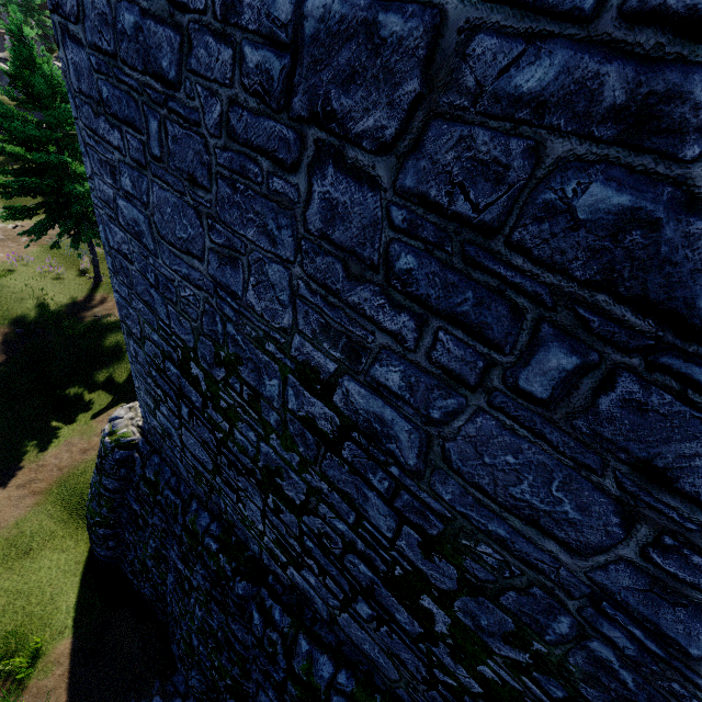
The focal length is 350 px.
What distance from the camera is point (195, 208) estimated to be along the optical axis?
3.01 meters

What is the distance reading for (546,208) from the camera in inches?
54.9

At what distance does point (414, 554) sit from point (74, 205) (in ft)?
64.1

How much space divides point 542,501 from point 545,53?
2.01 m

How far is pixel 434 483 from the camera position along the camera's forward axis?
7.79 ft

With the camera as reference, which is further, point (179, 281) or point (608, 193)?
point (179, 281)

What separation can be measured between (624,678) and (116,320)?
2053 centimetres

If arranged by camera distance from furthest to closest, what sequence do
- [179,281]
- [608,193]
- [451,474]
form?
[179,281], [451,474], [608,193]

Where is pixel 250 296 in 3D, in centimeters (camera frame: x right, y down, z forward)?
(-85, -46, 297)

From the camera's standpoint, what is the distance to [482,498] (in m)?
2.16

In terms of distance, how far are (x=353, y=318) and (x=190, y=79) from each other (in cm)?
204

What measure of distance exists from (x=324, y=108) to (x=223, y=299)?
194 centimetres

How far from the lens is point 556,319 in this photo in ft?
4.99

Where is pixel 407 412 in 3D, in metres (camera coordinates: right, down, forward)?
(0.37, 0.41, 2.30)

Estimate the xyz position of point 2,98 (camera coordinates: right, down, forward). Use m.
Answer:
(-33.70, -24.47, 33.97)

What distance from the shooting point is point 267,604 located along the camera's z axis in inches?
202

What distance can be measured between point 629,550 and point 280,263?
260 centimetres

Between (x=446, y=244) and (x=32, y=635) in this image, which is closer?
(x=446, y=244)

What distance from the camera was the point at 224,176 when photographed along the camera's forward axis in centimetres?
260

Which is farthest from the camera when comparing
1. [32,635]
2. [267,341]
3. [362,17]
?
[32,635]

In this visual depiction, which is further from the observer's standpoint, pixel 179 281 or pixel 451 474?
pixel 179 281

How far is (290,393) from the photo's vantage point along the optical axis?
3.13m

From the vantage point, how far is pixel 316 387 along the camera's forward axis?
2.84 metres
